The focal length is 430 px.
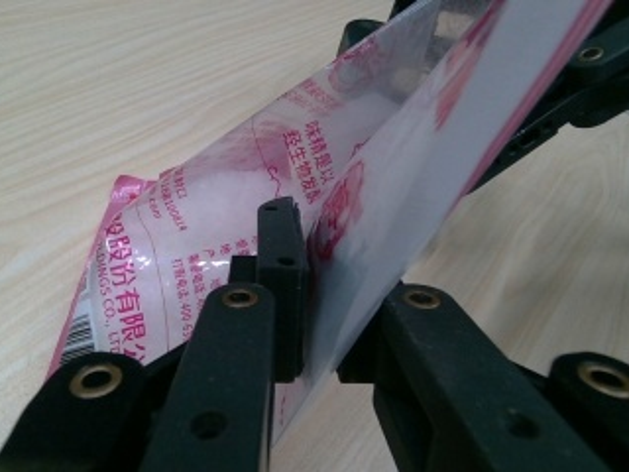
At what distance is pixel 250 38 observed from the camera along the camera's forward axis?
1.113 feet

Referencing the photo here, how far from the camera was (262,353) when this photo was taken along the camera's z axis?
0.205 feet

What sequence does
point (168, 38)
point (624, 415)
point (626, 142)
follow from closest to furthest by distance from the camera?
point (624, 415) < point (168, 38) < point (626, 142)

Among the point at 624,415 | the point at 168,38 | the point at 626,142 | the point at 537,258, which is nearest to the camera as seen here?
the point at 624,415

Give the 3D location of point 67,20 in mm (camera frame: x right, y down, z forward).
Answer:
(-180, -157, 294)

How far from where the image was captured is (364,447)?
163mm

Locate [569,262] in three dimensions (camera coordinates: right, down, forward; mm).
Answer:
(147, 15, 261)

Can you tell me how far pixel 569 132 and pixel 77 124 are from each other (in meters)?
0.365

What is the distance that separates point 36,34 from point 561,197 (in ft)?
1.228

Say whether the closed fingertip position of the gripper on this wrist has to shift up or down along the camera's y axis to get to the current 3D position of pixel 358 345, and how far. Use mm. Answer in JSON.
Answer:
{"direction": "down", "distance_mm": 19}

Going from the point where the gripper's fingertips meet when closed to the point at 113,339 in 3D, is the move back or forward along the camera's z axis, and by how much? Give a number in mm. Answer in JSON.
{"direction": "forward", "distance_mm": 47}

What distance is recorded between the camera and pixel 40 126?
0.222 metres

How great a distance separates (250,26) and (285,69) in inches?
2.62

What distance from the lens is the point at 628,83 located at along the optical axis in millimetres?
130

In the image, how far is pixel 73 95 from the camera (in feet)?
0.804

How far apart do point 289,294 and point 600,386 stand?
49 mm

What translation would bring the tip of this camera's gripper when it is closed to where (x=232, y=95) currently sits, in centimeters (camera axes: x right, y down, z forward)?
(-5.5, -9.7, 17.2)

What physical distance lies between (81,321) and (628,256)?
12.10 inches

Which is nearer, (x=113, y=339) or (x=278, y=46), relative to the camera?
(x=113, y=339)

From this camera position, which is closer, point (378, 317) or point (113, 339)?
point (378, 317)

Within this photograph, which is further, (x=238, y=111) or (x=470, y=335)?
(x=238, y=111)

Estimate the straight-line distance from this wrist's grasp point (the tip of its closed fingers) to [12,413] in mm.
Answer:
122

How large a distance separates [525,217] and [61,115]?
0.285 m

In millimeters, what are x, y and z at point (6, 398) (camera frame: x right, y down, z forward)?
(-107, 57, 139)

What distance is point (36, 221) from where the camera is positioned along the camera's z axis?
185 millimetres

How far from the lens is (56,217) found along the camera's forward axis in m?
0.189

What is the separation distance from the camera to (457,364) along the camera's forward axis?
0.061 metres
